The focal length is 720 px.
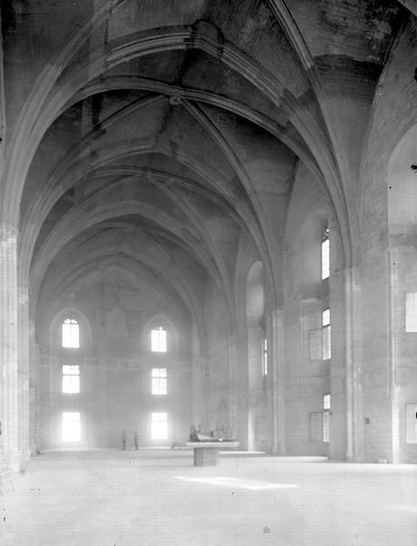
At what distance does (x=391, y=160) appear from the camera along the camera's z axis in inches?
851

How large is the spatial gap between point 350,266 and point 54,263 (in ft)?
74.4

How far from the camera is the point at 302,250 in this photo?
28.8 m

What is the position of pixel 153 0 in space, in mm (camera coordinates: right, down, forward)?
(-1563, -7735, 20312)

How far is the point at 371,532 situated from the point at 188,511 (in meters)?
3.00

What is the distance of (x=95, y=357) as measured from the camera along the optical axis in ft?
152

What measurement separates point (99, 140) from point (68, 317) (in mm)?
20493

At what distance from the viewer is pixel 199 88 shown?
2527cm

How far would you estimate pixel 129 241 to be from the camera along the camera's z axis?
142ft

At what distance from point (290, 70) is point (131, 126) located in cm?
828

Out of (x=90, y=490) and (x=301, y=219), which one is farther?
(x=301, y=219)

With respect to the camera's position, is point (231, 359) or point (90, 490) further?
point (231, 359)

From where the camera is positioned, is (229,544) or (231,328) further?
(231,328)

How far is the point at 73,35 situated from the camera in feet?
62.3

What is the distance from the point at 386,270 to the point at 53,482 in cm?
1168

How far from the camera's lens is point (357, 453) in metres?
22.2

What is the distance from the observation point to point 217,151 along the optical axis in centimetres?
2927

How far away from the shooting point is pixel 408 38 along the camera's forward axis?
20.2 meters

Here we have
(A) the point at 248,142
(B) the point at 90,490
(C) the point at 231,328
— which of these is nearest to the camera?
(B) the point at 90,490

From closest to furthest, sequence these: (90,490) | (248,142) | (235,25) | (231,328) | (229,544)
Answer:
(229,544), (90,490), (235,25), (248,142), (231,328)

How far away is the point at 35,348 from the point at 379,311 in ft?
72.4

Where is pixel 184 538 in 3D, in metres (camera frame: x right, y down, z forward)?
(-0.26, 2.85, 7.68)

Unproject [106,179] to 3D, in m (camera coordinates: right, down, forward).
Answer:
(-4.77, -4.38, 33.62)
